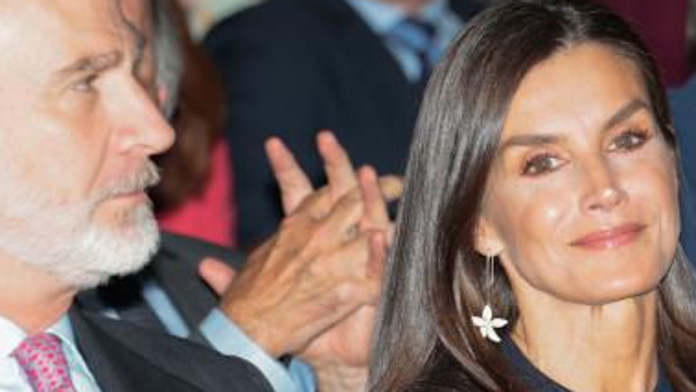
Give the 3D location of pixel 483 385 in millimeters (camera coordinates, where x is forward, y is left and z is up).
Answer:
(5419, -166, -232)

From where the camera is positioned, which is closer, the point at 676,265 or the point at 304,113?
the point at 676,265

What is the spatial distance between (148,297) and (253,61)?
1.99 metres

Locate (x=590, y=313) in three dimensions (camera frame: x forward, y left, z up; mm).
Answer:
(5582, -305, -149)

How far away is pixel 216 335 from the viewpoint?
6.42 meters

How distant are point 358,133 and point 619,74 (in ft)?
9.62

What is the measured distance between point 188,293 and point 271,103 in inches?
72.0

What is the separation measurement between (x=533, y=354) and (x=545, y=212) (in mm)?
216

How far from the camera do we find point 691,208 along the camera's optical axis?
6.85 metres

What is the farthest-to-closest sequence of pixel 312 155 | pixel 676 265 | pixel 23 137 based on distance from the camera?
pixel 312 155 > pixel 676 265 > pixel 23 137

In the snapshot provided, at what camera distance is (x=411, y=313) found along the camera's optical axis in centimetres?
556

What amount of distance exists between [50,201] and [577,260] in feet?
2.56

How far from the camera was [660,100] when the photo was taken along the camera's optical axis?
578 centimetres

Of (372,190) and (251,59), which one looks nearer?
(372,190)

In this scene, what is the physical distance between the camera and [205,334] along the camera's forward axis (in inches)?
255

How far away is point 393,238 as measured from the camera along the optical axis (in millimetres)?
5724

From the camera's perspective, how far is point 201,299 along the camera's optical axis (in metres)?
6.76

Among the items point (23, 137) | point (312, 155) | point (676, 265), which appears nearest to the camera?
point (23, 137)

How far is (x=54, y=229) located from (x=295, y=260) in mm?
1495

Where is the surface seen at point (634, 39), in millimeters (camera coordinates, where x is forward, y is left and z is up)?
(5768, -373, 204)

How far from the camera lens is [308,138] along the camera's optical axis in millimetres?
8462

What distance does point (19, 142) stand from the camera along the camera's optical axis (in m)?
5.00
